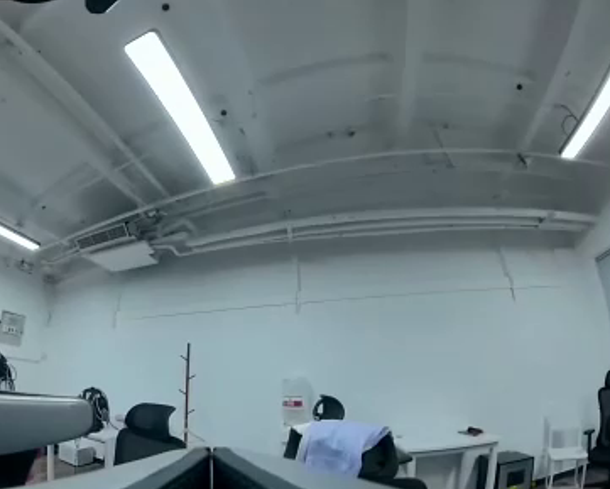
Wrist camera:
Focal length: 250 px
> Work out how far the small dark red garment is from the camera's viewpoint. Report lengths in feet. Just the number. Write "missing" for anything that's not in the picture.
missing
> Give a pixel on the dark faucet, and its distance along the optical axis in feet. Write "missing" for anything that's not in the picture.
missing
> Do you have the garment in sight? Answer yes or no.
yes
